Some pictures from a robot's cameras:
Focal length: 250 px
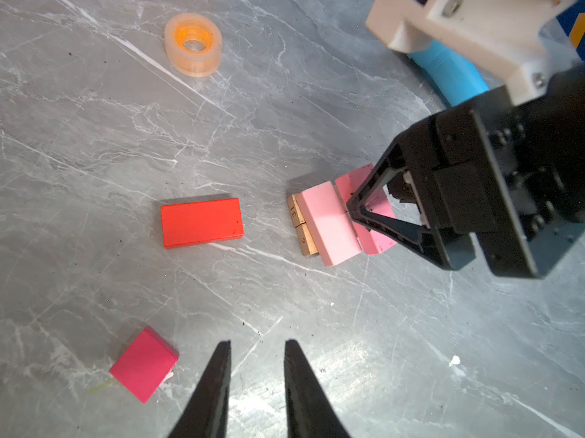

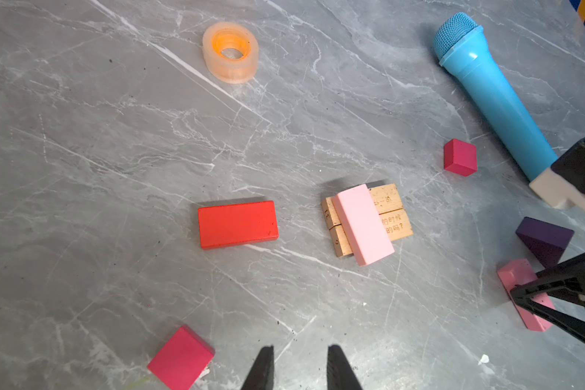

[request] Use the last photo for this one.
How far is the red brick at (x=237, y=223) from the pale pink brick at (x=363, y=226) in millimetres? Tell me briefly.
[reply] approx 103 millimetres
